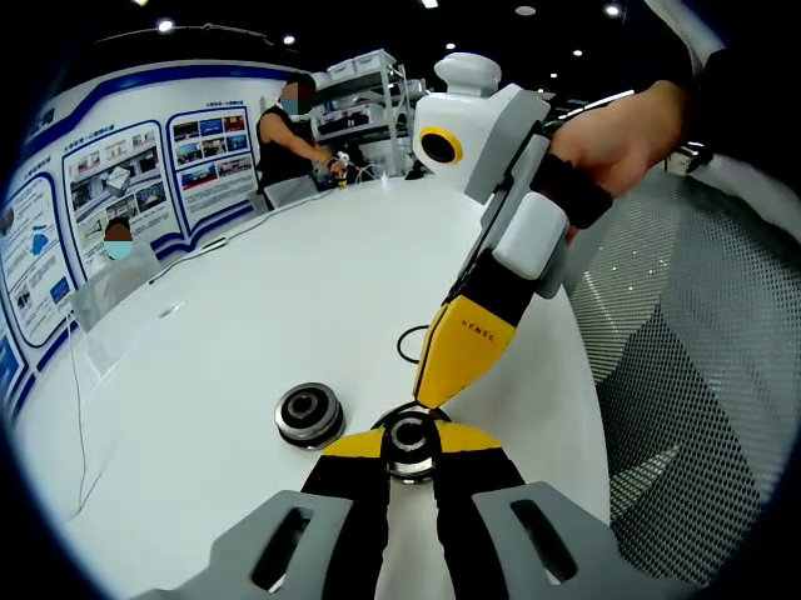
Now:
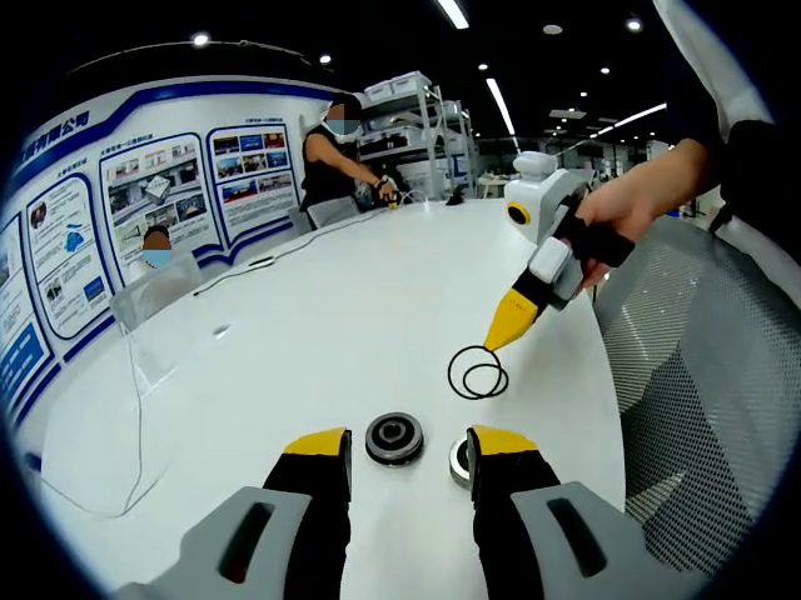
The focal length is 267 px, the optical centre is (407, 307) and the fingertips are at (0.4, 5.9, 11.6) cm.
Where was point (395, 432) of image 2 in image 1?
[306, 405]
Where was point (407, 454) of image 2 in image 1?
[320, 433]
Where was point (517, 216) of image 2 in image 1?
[440, 150]
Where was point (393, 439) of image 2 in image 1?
[303, 414]
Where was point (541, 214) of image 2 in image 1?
[487, 148]
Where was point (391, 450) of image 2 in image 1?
[300, 428]
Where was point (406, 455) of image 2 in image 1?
[319, 434]
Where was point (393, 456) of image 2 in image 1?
[305, 436]
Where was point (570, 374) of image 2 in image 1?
[538, 360]
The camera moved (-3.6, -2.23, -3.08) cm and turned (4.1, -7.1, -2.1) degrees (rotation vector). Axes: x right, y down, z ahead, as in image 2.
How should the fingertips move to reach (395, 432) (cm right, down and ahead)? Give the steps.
Same point in image 1: (306, 405)
Lens distortion: too large to triangulate
Depth by eye ~ 18.0 cm
Right of the camera ~ -0.9 cm
Down from the camera ~ 9.1 cm
Offset = (right, down, depth) - fingertips = (-0.9, 9.1, 18.0) - (0.4, 5.9, 11.6) = (-1.3, 3.2, 6.4) cm
Would closing now pinch that exact spot? no
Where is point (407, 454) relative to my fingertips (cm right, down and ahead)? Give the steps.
Same point in image 1: (320, 433)
Lens distortion: too large to triangulate
Depth by eye ~ 16.4 cm
Right of the camera ~ 0.0 cm
Down from the camera ~ 10.1 cm
Offset = (right, down, depth) - fingertips = (0.0, 10.1, 16.4) - (0.4, 5.9, 11.6) = (-0.4, 4.2, 4.8) cm
Would closing now pinch that exact spot? no
